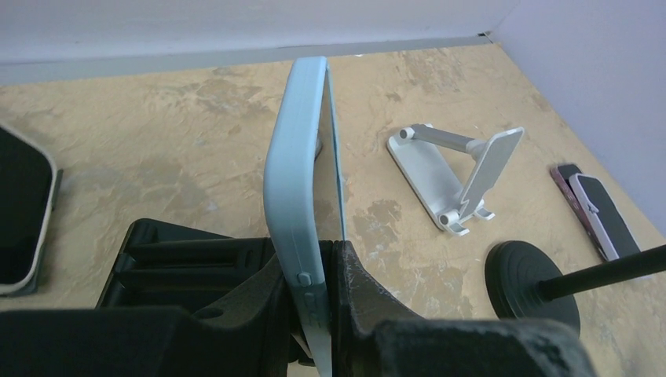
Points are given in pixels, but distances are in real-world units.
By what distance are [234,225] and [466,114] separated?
0.36 meters

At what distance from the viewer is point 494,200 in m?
0.39

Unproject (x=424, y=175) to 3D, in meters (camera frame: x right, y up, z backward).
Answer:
(0.088, 0.016, -0.344)

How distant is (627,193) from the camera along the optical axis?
2.067 feet

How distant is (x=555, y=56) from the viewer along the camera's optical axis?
0.65m

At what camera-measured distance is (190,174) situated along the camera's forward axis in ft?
0.78

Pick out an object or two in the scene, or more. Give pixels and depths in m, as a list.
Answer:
- phone stand (451, 177): 0.363 m

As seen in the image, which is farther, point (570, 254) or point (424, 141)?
point (570, 254)

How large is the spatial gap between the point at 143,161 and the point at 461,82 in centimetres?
44.5

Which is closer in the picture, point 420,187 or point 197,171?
point 197,171

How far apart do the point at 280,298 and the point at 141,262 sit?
0.10 metres

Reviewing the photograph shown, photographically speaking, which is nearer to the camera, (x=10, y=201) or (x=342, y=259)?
(x=342, y=259)

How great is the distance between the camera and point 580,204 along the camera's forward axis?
1.508 ft

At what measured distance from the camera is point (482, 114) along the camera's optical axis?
1.596ft

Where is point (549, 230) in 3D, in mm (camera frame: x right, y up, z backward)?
(263, -48, -416)

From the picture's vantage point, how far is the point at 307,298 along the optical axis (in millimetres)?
103

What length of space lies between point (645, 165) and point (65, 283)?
82.6 cm

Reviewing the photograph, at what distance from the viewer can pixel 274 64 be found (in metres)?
0.33
